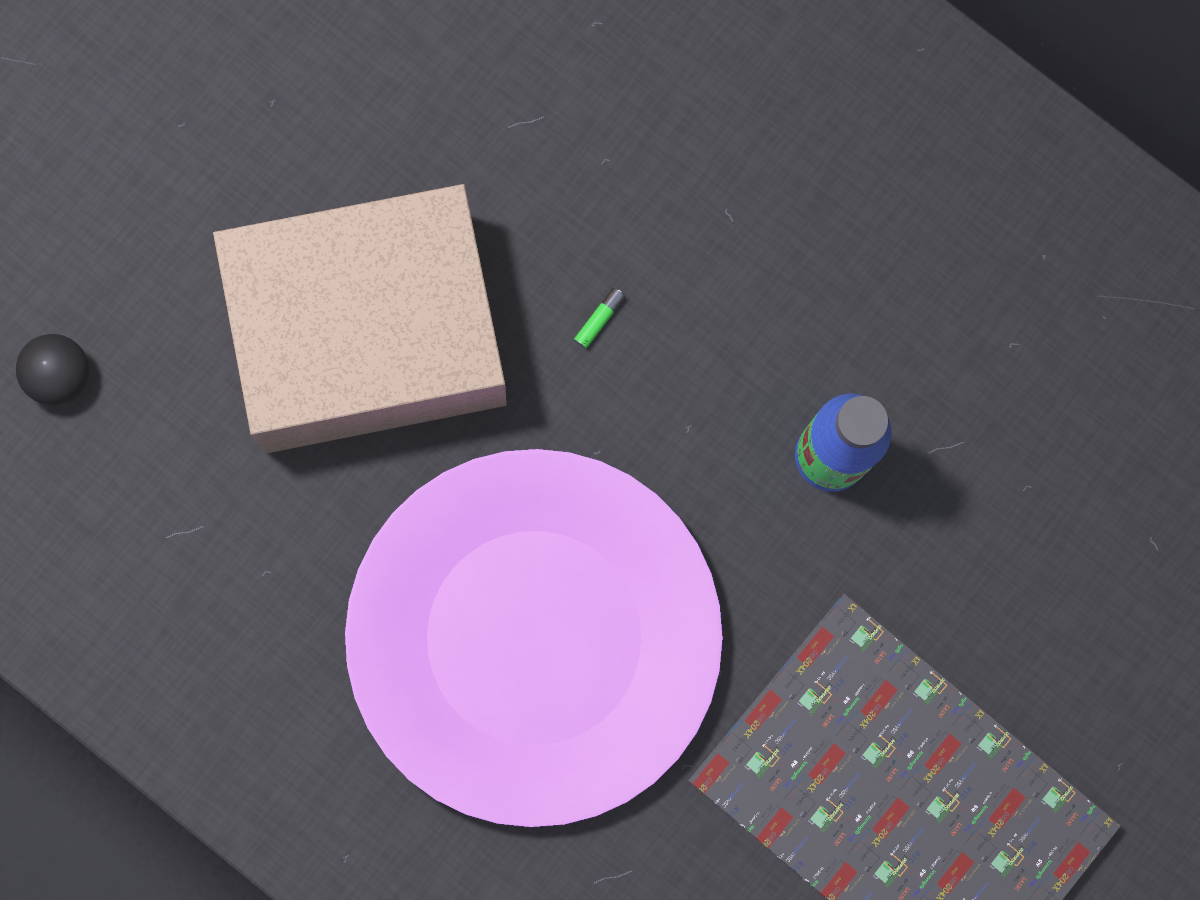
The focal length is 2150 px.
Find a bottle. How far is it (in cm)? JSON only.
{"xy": [843, 442], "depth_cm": 130.4}
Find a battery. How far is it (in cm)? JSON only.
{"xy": [599, 318], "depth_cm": 142.5}
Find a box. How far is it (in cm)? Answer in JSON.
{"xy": [360, 319], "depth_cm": 135.0}
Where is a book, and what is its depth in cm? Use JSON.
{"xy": [896, 780], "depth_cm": 138.2}
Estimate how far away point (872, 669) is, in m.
1.393
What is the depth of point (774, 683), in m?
1.389
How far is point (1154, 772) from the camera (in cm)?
140.0
